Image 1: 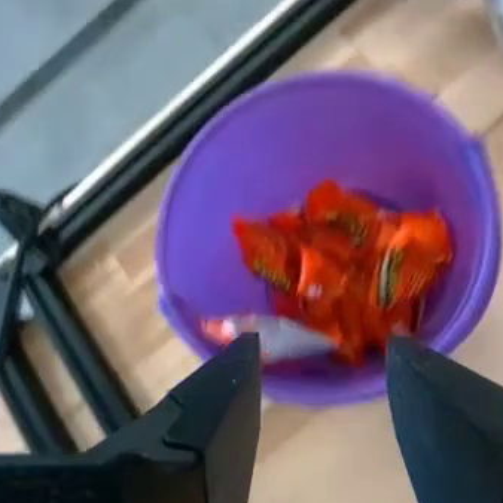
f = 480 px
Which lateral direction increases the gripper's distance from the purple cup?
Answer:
left
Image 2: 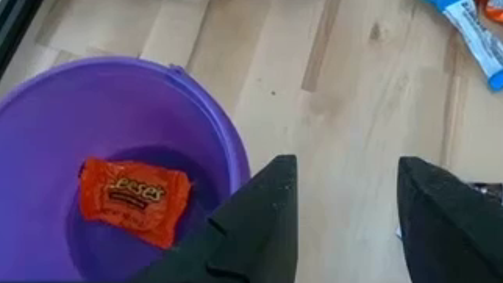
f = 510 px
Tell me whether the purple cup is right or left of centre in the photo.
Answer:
left
